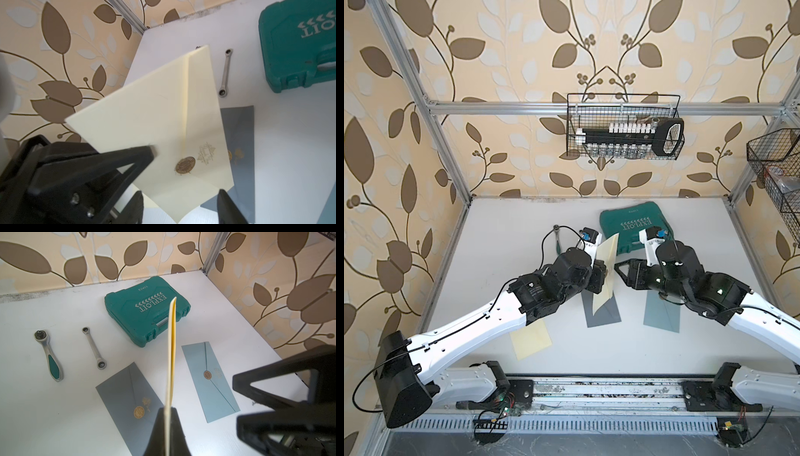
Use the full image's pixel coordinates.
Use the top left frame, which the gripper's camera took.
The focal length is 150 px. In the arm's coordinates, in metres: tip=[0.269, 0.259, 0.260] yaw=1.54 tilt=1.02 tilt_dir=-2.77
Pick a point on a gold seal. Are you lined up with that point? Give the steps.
Gold seal: pixel (185, 165)
Going straight down, the gripper lands at: (247, 193)
Error right in the image: about -0.036 m
Error up in the image: about 0.030 m
Image right, in the arm's axes = (cos(yaw), sin(yaw)) = (cos(1.54), sin(1.54)) = (0.031, 1.000)
Image up, in the arm's axes = (-sin(yaw), cos(yaw)) = (-1.000, 0.031)
Move = error right * image right + error up * image up = -0.036 * (0.031, 1.000) + 0.030 * (-1.000, 0.031) = (-0.031, -0.035) m
New position = tip + move = (0.269, 0.259) + (-0.031, -0.035) = (0.238, 0.224) m
Length of the move = sqrt((-0.031)^2 + (-0.035)^2) = 0.047 m
Lined up (within 0.02 m)? 0.047 >= 0.02, so no
